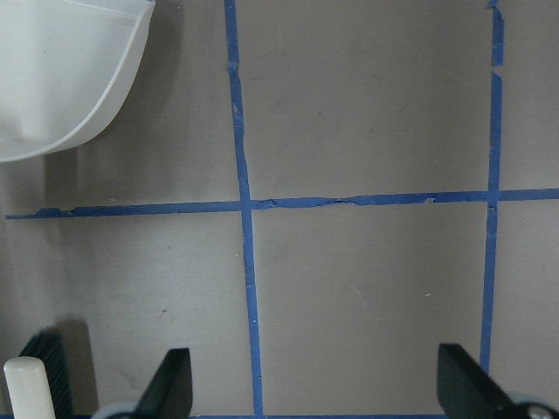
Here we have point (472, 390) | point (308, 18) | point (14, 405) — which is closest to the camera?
point (472, 390)

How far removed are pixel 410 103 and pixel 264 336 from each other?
0.897 feet

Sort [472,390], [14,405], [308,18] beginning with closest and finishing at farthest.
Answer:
[472,390]
[308,18]
[14,405]

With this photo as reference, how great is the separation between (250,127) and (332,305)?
0.195 m

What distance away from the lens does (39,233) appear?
1.374 feet

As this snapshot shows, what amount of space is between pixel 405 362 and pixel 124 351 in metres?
0.299

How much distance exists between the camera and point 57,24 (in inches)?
14.85

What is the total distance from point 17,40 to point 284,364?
1.361 ft

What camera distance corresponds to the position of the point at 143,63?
38.1 centimetres

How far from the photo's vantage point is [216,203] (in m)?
0.402

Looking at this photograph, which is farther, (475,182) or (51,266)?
(51,266)

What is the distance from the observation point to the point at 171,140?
1.290ft

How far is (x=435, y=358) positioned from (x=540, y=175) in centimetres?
20.7

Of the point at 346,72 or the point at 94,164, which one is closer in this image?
the point at 346,72

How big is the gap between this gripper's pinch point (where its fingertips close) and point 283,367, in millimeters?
293

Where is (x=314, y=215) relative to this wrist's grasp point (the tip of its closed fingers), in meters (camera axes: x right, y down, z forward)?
(0.020, -0.052, 0.238)

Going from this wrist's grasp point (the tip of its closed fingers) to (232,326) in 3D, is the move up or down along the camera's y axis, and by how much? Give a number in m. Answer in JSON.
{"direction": "down", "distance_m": 0.065}

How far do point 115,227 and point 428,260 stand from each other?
31.5 centimetres

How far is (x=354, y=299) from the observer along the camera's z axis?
0.412 metres

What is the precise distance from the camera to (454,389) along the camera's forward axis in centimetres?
13.1

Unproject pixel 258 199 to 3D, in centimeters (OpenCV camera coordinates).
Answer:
(-2.3, -1.0, 39.9)

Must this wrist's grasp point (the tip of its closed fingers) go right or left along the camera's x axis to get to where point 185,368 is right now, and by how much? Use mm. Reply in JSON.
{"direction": "left", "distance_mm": 44}

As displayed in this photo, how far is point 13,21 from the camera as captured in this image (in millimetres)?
379

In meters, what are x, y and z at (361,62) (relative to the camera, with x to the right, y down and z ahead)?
(0.073, -0.134, 0.370)

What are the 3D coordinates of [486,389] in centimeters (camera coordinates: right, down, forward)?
(5.8, 5.0, 11.3)

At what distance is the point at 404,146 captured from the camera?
0.381 meters
